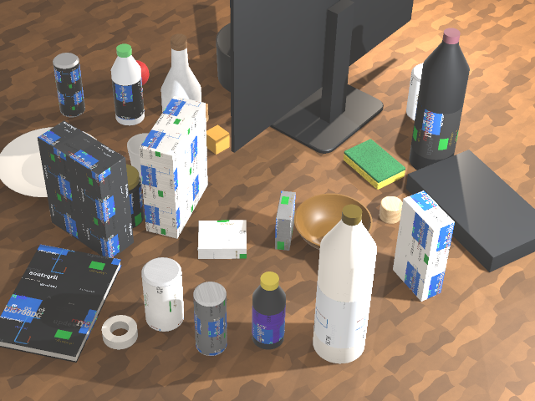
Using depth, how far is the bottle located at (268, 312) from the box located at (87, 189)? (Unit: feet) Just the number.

1.3

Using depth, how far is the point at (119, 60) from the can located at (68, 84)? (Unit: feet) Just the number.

0.4

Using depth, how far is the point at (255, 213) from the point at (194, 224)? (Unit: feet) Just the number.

0.4

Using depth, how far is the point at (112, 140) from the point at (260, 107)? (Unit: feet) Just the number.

1.2

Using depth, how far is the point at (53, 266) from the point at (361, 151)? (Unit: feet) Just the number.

2.1

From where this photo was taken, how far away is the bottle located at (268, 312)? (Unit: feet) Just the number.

5.6

